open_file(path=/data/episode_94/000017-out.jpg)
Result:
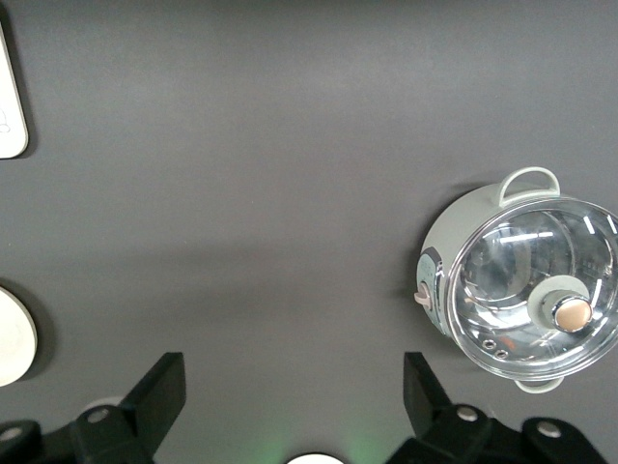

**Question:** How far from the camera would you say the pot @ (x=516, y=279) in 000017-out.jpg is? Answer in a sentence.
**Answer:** The pot @ (x=516, y=279) in 000017-out.jpg sits about 53 centimeters away.

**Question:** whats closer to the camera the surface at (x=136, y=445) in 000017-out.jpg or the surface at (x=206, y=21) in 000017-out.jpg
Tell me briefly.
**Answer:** Looks like the surface at (x=136, y=445) in 000017-out.jpg.

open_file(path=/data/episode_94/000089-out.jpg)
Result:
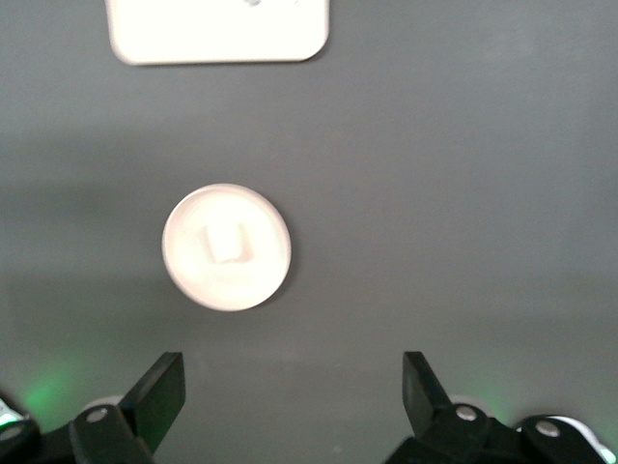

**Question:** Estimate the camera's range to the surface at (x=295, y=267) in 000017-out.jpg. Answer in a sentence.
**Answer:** I'd estimate 59 centimeters.

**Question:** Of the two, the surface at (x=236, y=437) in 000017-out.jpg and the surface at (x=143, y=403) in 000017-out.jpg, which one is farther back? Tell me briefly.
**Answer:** Farther: the surface at (x=236, y=437) in 000017-out.jpg

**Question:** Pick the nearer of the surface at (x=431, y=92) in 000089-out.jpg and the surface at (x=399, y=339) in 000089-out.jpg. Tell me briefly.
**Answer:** Should be the surface at (x=431, y=92) in 000089-out.jpg.

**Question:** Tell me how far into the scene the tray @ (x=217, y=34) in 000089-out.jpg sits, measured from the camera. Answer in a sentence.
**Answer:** It's about 52 centimeters away.

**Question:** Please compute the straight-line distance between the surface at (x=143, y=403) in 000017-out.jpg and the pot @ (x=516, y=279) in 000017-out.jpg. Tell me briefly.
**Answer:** 54 centimeters or so.

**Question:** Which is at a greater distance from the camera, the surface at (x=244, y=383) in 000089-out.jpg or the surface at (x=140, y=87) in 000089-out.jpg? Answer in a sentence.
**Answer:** The surface at (x=244, y=383) in 000089-out.jpg is further away.

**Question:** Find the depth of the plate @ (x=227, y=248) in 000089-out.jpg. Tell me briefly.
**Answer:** About 55 centimeters.

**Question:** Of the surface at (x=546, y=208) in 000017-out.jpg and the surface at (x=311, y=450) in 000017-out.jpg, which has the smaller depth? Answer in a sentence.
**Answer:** The surface at (x=546, y=208) in 000017-out.jpg is nearer.

